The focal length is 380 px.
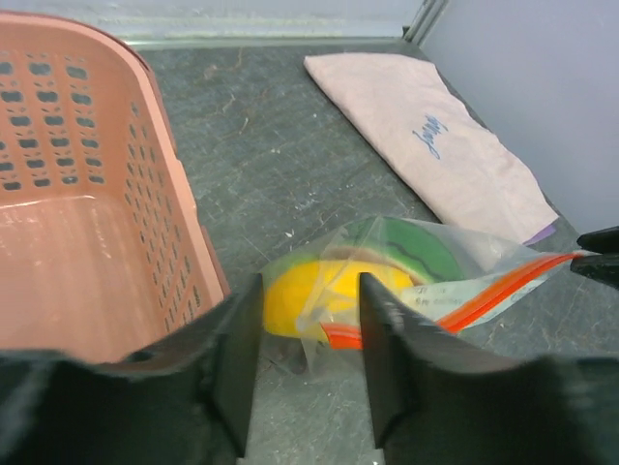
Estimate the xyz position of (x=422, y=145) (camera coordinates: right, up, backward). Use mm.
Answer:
(160, 129, -565)

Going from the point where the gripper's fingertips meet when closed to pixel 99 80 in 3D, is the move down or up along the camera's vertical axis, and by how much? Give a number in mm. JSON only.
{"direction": "up", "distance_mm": 133}

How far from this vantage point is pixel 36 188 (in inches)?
13.50

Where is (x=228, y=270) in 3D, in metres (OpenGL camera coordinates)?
(-0.090, -0.040, -0.392)

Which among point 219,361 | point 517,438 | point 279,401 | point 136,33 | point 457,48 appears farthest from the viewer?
point 457,48

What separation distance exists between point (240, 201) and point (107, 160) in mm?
146

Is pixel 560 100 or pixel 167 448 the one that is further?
pixel 560 100

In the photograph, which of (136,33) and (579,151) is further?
(579,151)

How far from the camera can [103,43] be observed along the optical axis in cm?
25.9

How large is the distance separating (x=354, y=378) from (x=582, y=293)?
0.430 metres

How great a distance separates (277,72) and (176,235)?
0.431 m

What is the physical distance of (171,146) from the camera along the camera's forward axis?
0.242 meters

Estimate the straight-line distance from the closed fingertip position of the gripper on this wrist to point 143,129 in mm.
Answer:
194

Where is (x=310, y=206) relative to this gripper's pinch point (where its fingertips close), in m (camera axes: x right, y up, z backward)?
(-0.003, 0.051, -0.327)

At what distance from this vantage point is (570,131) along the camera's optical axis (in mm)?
655

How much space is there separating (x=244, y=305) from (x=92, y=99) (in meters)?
0.270

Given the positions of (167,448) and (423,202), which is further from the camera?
(423,202)

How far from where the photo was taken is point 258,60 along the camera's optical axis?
58.9cm

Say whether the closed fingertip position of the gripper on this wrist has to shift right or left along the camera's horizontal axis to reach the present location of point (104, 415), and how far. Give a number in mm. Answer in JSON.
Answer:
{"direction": "left", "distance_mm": 23}

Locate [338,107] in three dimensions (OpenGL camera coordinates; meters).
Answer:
(0.036, 0.197, -0.595)

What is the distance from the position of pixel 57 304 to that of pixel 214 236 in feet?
0.502

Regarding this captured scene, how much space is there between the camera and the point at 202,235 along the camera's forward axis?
217 millimetres

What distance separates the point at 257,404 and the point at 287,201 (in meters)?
0.232

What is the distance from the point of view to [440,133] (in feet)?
2.023

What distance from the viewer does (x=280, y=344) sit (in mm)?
373

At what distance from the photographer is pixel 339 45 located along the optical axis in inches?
27.77

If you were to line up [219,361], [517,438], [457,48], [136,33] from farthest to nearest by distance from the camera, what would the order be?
[457,48]
[136,33]
[219,361]
[517,438]
